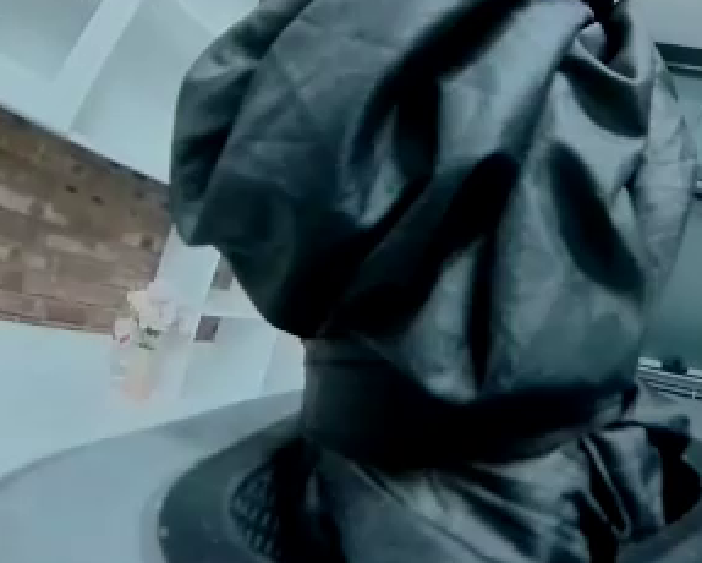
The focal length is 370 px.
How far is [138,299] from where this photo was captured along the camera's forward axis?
32.20 inches

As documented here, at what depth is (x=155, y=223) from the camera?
107.9 cm

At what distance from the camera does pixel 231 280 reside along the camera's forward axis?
50.40 inches

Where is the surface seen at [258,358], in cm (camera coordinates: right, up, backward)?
(-28.2, -23.4, -117.1)

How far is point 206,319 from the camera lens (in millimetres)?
1293

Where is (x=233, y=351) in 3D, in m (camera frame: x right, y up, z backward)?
(-0.373, -0.223, -1.226)

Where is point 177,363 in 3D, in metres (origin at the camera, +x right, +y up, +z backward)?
(-0.431, -0.208, -0.943)

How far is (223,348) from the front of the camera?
49.27 inches

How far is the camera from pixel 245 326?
1.212m

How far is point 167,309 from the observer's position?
0.831 metres

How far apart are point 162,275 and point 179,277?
86 mm

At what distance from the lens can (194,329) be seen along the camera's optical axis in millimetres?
931

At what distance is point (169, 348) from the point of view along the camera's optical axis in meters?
0.953
